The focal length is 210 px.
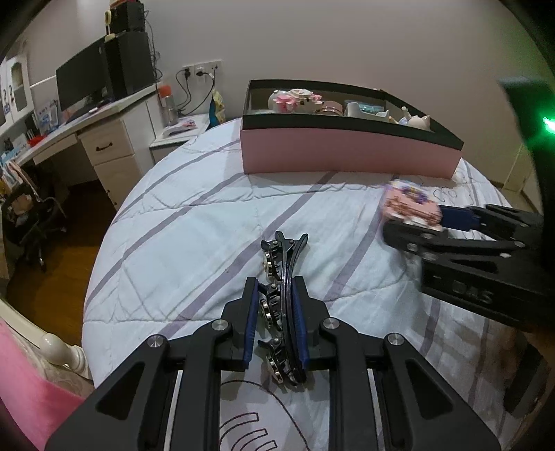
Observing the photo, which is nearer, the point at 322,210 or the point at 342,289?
the point at 342,289

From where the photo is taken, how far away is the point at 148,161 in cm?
93.1

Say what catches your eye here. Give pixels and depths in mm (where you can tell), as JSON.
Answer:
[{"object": "monitor", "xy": [83, 83]}, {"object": "pink pillow", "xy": [21, 389]}, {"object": "black hair clip", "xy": [283, 264], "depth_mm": 121}]

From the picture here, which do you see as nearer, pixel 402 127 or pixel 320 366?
pixel 320 366

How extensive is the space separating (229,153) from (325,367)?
0.228 m

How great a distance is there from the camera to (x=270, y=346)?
0.297 ft

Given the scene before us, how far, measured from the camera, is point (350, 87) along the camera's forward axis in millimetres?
329

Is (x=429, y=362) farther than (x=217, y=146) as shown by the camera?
No

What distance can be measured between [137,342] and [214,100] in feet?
3.838

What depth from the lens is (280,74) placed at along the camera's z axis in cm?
102.6

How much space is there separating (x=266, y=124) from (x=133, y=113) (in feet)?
3.146

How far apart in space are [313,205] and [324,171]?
0.184 ft

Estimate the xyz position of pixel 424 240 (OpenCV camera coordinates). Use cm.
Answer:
(8.7, 0.7, 9.9)

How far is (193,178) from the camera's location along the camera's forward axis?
197 millimetres

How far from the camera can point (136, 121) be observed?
0.767 m

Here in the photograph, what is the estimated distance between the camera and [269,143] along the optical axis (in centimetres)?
18.2

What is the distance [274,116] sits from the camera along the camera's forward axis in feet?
0.543

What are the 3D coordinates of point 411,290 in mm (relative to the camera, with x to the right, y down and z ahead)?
(91, 41, 114)
